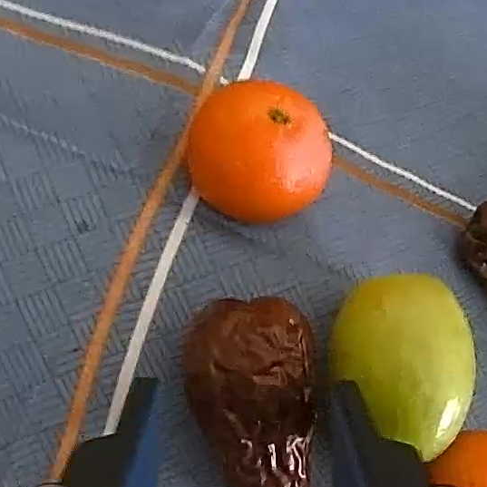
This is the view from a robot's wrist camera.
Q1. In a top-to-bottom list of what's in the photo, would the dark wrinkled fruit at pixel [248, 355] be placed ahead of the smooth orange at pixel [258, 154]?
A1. No

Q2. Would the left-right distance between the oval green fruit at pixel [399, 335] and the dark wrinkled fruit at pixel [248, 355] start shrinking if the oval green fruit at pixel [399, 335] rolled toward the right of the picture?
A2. No

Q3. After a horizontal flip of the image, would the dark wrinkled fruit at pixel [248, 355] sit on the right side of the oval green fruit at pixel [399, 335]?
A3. Yes

